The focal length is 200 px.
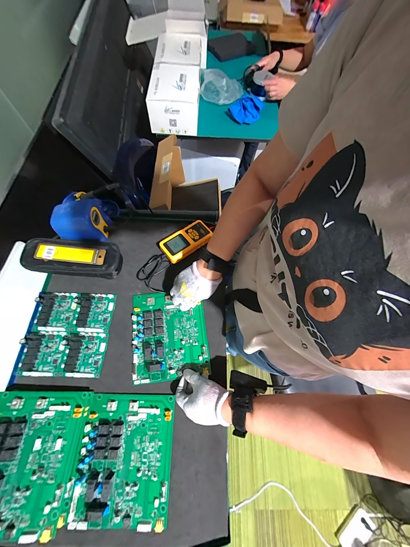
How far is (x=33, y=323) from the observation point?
1.526 ft

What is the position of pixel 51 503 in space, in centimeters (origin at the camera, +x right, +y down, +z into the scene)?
(-25.6, 38.5, 32.8)

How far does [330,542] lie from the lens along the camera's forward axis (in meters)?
0.928

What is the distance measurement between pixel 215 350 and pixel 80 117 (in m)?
0.999

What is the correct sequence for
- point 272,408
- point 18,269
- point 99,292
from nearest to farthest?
point 272,408, point 99,292, point 18,269

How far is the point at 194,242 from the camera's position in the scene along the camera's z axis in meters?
0.534

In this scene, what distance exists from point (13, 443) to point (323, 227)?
23.66 inches

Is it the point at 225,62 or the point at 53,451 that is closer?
the point at 53,451

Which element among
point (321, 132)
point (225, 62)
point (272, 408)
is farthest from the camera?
point (225, 62)

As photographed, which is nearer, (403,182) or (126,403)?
(403,182)

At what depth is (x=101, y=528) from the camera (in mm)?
334

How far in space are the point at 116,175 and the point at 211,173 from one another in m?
0.539

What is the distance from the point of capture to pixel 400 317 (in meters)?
0.145

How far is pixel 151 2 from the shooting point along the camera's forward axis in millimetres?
1278

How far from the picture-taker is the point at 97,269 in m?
0.488

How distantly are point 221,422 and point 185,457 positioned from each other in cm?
13.2

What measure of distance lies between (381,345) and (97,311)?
1.709ft

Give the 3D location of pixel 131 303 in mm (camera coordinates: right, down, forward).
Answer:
(-186, 76, 501)

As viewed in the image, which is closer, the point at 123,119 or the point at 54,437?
the point at 54,437

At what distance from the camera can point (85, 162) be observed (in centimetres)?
94.7

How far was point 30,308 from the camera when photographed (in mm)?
733

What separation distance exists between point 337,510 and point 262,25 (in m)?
2.704

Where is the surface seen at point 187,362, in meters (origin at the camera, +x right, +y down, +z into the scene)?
(-0.040, 0.202, 0.446)
